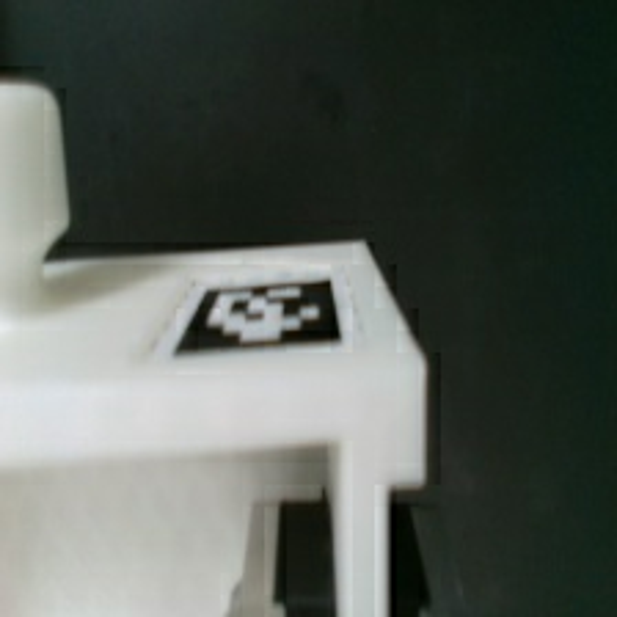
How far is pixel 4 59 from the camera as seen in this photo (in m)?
0.13

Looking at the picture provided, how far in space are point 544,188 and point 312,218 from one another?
0.242 feet

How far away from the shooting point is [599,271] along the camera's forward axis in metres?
0.14

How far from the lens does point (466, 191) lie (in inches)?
5.46

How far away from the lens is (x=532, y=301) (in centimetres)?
14.4

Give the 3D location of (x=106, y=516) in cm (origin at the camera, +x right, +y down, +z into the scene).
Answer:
(-5.9, 3.4, 12.4)

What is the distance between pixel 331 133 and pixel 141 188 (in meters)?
0.06

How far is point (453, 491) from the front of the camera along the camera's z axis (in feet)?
0.50

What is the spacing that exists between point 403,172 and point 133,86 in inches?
3.33

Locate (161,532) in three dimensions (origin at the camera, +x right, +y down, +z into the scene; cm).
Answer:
(-4.4, 3.7, 12.5)

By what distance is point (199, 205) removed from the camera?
139 mm

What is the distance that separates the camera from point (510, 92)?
5.29 inches

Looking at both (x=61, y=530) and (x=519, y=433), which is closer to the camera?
(x=61, y=530)

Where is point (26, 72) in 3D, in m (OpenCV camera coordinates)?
(-0.087, -0.040, 0.133)

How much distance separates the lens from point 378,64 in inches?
5.24

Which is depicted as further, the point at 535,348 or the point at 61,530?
the point at 535,348

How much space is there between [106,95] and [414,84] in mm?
95

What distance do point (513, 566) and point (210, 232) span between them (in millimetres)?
126

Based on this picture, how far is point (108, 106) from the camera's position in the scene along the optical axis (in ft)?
0.44

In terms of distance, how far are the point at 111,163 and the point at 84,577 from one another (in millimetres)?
70
